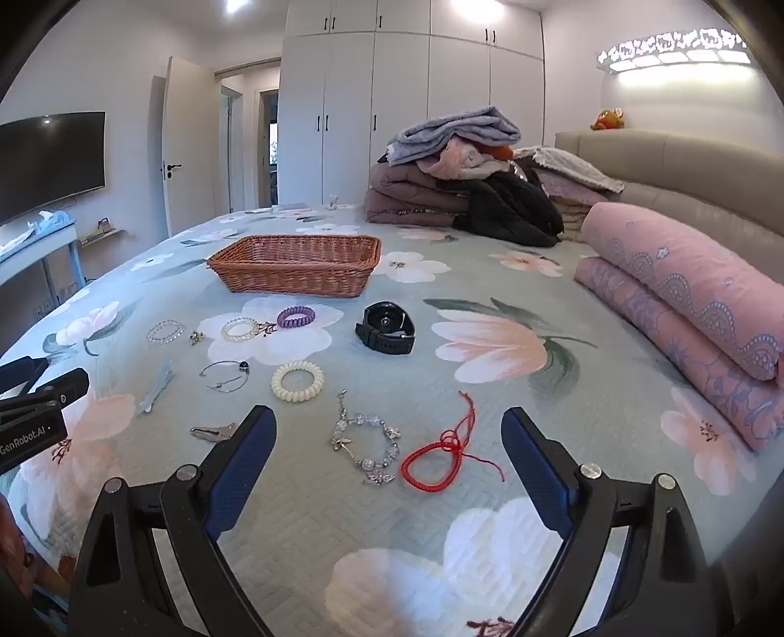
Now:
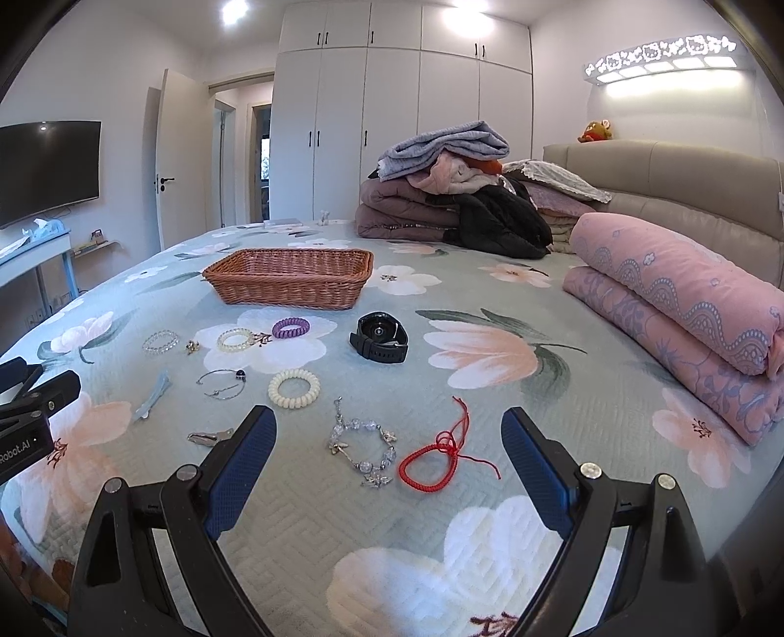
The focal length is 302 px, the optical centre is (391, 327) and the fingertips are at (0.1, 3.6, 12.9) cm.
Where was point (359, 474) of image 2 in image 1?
[361, 472]
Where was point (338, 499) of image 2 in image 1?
[340, 496]
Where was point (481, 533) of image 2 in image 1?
[482, 535]
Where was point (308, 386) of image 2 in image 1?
[312, 379]
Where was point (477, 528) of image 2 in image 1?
[478, 531]
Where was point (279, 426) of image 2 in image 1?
[280, 424]
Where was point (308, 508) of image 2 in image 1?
[310, 506]
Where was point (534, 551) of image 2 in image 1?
[535, 554]
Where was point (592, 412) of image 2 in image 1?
[601, 410]
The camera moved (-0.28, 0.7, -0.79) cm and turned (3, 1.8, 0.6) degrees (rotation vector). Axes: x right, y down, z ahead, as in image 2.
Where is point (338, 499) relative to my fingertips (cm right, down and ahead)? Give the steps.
In image 1: (340, 496)
Lens distortion: large, but it has little effect on this depth
Corrected for the turn = (340, 496) rotated by (-3, -1.8, -0.6) degrees = (330, 519)
Shift in y = 519 - 499 = 20 px
Pixels from centre = 519 - 327 = 192 px
Depth = (focal length · move down - pixels from centre · move ahead) / shift = (302 · 0.7 - 192 · (-0.79)) / 20 = (211.4 - (-151.68)) / 20 = 363.08 / 20 = 18.2 cm
Right of the camera ≈ -3.6 cm
Down from the camera ≈ 11.9 cm
Offset = (right, down, depth) - fingertips = (-3.6, 11.9, 18.2) - (0.1, 3.6, 12.9) = (-3.7, 8.3, 5.3) cm
Between the fingers? no
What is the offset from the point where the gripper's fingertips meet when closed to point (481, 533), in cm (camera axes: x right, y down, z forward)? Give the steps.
In image 1: (482, 535)
Lens distortion: too large to triangulate
Depth ≈ 15.1 cm
Right of the camera ≈ 5.6 cm
Down from the camera ≈ 12.9 cm
Offset = (right, down, depth) - fingertips = (5.6, 12.9, 15.1) - (0.1, 3.6, 12.9) = (5.5, 9.3, 2.2) cm
Between the fingers? no
